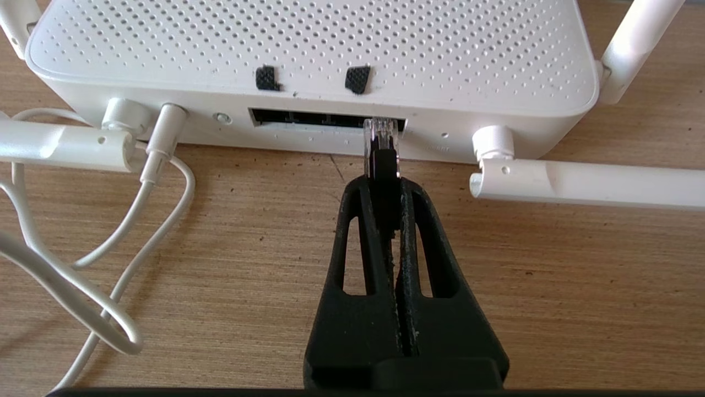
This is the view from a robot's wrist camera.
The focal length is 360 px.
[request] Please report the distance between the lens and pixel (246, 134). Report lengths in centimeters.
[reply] Approximately 13.3 cm.
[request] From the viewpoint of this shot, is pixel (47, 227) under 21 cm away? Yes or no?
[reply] Yes
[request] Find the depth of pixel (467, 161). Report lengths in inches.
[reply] Approximately 5.6 in.
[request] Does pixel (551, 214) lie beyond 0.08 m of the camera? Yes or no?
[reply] Yes
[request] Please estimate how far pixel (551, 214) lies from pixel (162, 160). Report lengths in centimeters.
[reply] It's about 14.3 cm.
